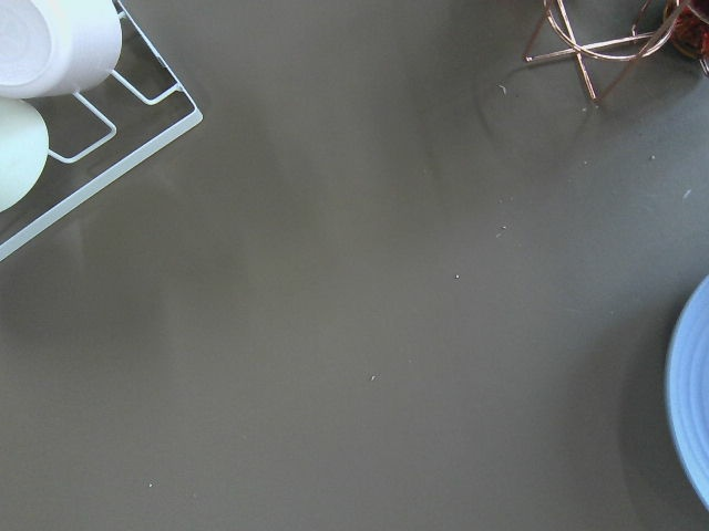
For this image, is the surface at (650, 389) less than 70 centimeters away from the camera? Yep.
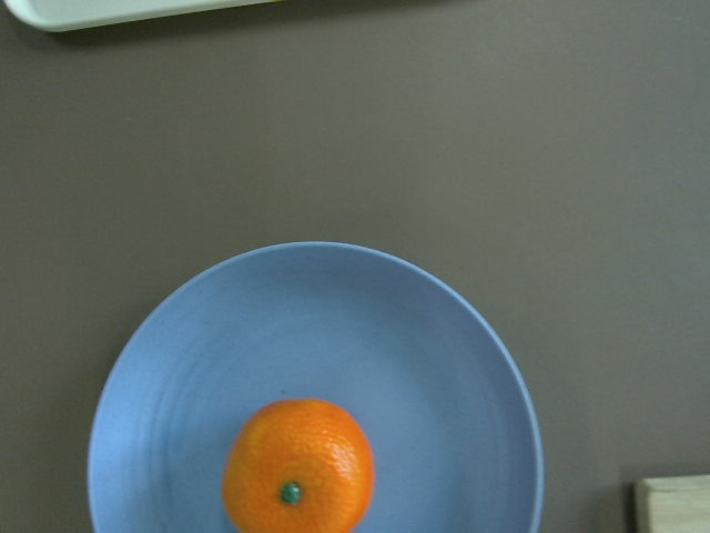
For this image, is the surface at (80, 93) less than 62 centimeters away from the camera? Yep.
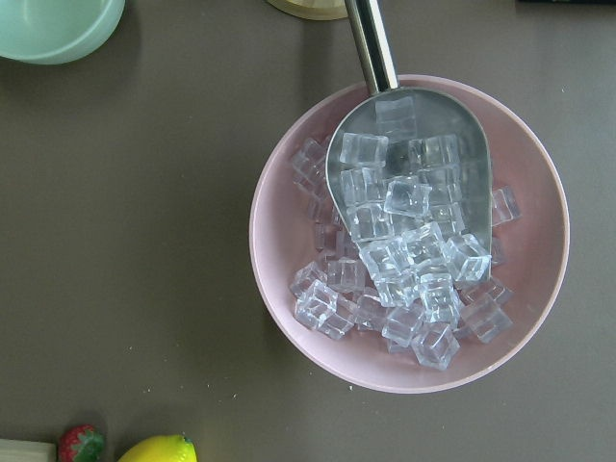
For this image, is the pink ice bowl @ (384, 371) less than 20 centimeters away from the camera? Nope.
